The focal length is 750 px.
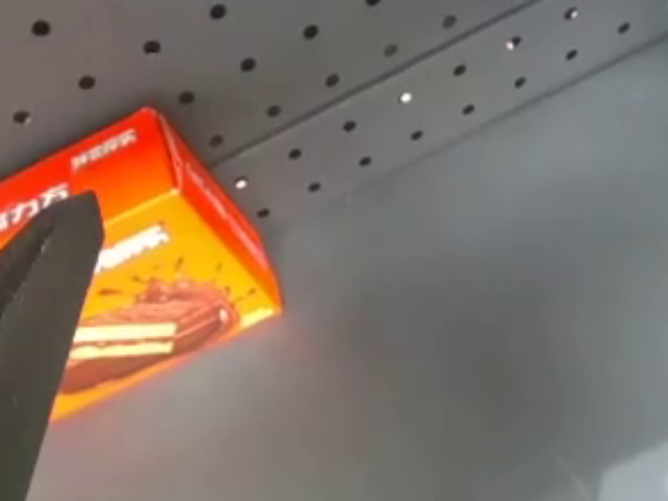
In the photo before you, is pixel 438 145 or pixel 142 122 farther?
pixel 438 145

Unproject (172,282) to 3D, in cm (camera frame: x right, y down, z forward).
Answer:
(-5.9, 1.2, 27.8)

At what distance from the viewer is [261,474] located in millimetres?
290

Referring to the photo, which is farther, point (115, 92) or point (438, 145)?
point (438, 145)

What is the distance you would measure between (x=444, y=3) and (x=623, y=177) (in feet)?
0.339

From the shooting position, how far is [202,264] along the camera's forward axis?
277mm

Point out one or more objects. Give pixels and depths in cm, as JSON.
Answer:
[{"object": "orange cardboard snack box", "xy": [136, 277], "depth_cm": 27.0}]

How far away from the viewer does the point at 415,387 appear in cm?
29.0

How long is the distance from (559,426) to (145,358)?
16.7cm

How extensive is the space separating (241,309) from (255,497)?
7.5cm

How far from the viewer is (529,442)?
267 millimetres

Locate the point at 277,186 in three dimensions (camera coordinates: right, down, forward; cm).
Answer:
(-2.4, -2.7, 32.4)

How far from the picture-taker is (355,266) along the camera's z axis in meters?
0.325

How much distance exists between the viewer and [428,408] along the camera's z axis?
28.4 centimetres

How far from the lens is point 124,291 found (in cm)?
27.4

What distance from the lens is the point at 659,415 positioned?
0.259 meters

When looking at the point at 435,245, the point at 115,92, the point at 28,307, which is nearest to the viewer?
the point at 28,307

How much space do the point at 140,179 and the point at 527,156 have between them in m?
0.169
